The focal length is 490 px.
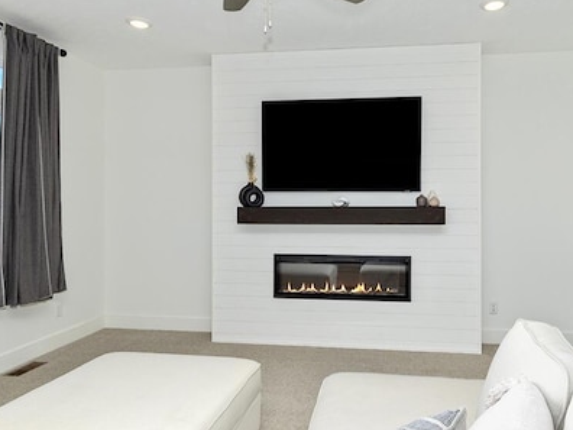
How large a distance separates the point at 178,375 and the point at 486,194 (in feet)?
10.6

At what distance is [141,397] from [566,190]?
3.86 m

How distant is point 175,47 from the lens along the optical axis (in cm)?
424

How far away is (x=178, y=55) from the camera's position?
450 cm

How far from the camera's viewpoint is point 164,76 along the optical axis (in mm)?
4924

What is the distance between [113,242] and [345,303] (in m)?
2.45

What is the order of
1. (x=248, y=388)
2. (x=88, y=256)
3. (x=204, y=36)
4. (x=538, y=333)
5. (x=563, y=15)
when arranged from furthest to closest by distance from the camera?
(x=88, y=256) > (x=204, y=36) > (x=563, y=15) > (x=248, y=388) > (x=538, y=333)

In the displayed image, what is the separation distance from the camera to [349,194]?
427 centimetres

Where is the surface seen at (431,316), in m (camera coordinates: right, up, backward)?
(1.26, -0.87, -4.11)

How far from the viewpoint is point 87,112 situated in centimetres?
480

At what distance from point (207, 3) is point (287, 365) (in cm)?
267

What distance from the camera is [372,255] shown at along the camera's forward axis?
4244 mm

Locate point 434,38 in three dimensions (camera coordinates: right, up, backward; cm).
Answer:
(121, 144, -386)

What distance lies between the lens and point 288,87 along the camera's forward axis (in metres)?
4.36

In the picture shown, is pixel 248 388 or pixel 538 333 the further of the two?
pixel 248 388

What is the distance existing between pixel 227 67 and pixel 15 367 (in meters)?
2.99

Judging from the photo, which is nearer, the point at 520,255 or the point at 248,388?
the point at 248,388

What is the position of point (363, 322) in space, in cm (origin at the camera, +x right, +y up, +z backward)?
(69, -94, -425)

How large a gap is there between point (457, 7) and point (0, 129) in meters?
3.33

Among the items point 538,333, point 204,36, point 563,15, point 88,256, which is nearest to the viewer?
point 538,333

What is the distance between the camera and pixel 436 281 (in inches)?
162

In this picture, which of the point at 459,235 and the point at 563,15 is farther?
the point at 459,235

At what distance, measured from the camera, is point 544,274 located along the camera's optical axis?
419 centimetres
